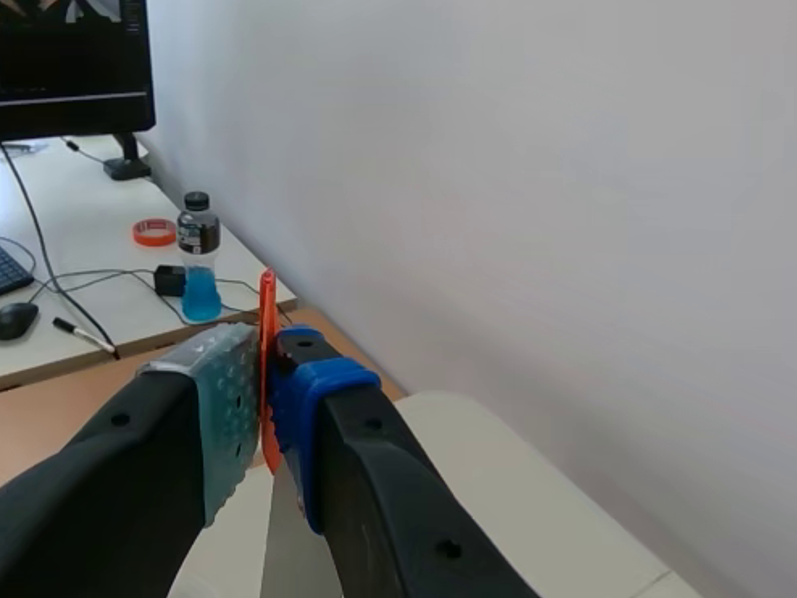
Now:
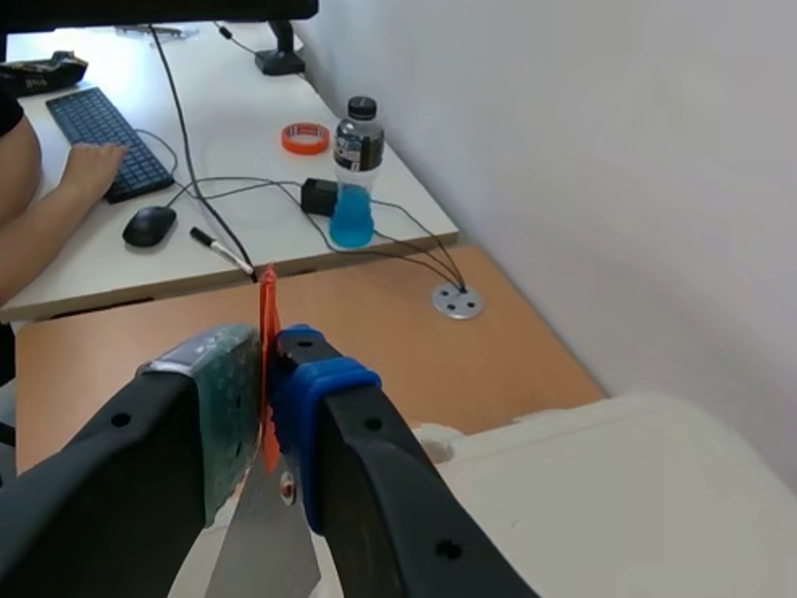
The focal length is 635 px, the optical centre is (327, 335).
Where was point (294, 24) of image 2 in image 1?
[137, 135]
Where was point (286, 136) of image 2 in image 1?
[137, 231]
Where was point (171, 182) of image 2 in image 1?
[31, 280]
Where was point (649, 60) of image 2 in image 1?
[408, 148]
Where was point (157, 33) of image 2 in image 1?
[7, 149]
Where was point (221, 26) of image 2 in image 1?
[68, 140]
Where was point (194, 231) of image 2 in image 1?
[56, 321]
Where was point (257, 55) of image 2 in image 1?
[105, 164]
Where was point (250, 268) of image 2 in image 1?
[112, 347]
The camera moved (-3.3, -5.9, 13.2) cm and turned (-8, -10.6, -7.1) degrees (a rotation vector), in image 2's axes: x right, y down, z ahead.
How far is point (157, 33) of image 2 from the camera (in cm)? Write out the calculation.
Match in image 1: (7, 149)
Lens distortion: small
Without the rotation = (7, 149) rotated by (8, 10.6, 7.1) degrees = (160, 34)
Shift in x = 160 - 157 = 3 px, too small to triangulate
Estimated depth ~ 159.1 cm
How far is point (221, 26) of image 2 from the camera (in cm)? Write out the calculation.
Match in image 1: (68, 140)
Lens distortion: small
Without the rotation = (68, 140) rotated by (8, 10.6, 7.1) degrees = (217, 27)
Shift in x = 217 - 221 = -4 px, too small to triangulate
Estimated depth ~ 159.2 cm
